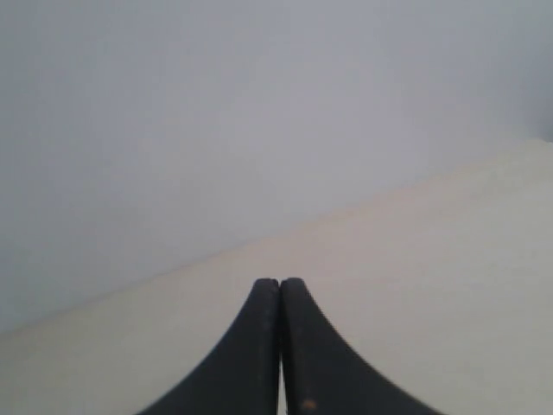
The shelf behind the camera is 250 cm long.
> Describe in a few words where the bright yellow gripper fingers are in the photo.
Bottom centre, but they're black.
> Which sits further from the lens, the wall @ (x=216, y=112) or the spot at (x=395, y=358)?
The wall @ (x=216, y=112)
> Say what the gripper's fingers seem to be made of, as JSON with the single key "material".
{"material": "plastic"}
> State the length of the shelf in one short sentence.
The shelf is 250 cm long.
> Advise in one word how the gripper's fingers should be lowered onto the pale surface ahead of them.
Slowly
